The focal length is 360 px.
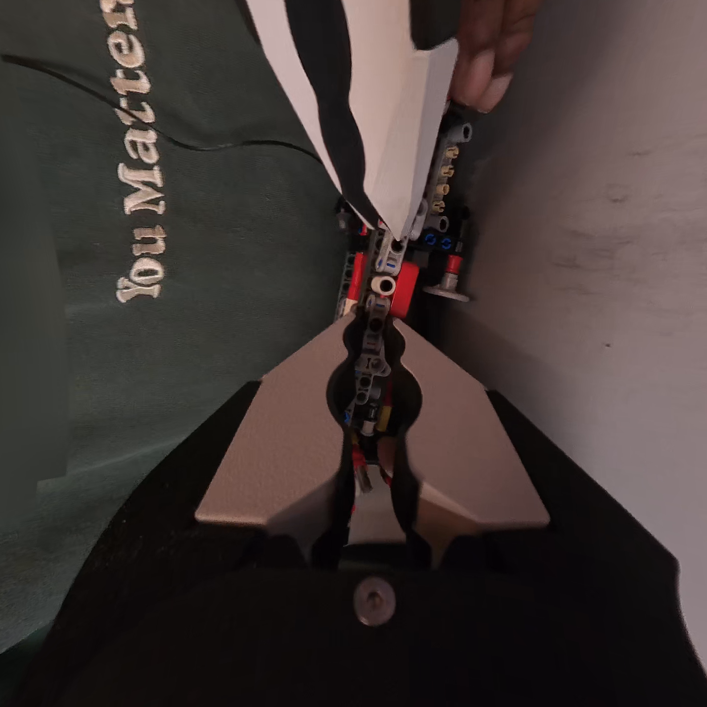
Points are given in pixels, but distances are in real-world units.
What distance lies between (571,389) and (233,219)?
0.564 feet

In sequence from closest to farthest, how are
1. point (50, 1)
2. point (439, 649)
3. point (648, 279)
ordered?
1. point (439, 649)
2. point (648, 279)
3. point (50, 1)

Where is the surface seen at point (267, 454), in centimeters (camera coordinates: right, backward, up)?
(-1.8, -7.7, -2.1)

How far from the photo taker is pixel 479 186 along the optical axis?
18.4cm

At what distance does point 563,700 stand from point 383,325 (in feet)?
0.383

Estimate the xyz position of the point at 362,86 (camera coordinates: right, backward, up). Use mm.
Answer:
(3, -90, 68)

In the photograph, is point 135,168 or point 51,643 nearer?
point 51,643

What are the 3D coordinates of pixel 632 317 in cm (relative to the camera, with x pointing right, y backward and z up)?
(9.6, -11.7, 1.2)

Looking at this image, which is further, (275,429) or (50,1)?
(50,1)

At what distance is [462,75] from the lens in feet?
0.344

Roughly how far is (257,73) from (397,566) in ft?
0.865

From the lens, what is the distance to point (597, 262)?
0.128 meters

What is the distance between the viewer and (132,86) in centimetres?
15.6

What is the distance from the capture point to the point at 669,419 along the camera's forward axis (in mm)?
106

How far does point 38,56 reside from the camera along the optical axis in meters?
0.143

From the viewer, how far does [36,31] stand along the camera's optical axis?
142 millimetres

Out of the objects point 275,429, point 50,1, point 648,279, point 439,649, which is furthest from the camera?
point 50,1

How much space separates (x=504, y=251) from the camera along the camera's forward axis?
0.167m

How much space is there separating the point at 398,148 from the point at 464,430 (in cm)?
7.7

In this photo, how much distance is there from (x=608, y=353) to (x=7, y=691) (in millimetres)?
293

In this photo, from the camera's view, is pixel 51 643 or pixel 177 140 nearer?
pixel 51 643

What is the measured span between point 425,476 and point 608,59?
169 millimetres

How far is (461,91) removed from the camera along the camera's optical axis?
11.0 cm
